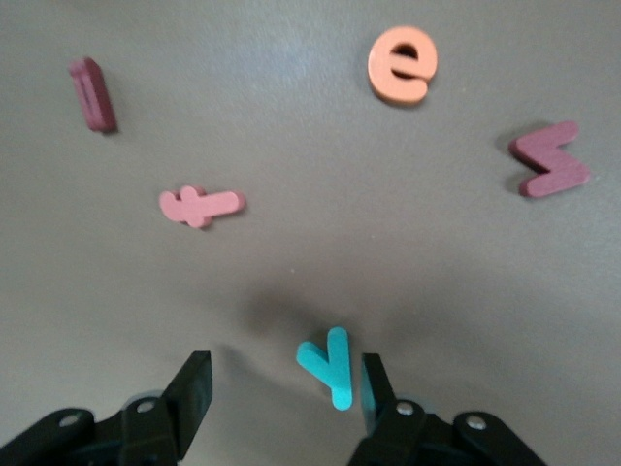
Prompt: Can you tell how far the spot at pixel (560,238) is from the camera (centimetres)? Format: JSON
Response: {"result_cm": 15.1}

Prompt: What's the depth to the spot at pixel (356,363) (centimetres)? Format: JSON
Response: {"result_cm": 16.7}

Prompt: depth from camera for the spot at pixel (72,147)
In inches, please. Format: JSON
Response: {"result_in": 6.5}

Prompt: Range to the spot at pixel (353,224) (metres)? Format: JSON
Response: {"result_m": 0.158}

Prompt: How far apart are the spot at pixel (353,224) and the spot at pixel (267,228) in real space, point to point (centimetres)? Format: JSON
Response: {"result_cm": 3.7}

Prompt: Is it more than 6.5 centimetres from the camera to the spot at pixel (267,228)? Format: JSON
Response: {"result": true}

